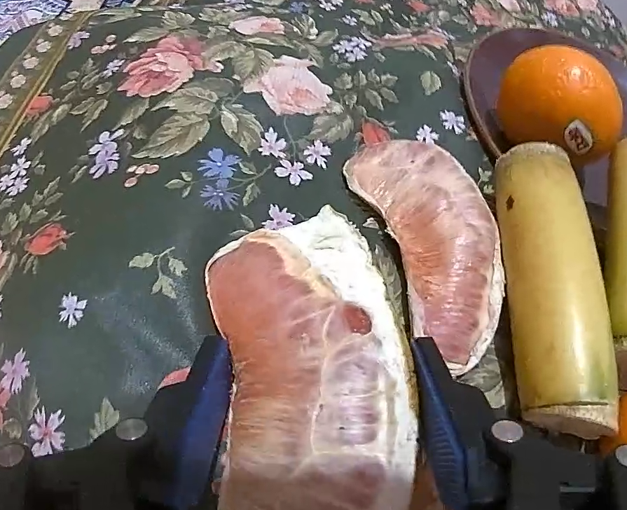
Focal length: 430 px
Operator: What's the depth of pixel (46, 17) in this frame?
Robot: 54.2 centimeters
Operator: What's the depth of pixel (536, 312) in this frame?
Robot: 12.6 centimeters
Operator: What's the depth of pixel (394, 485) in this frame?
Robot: 8.7 centimeters
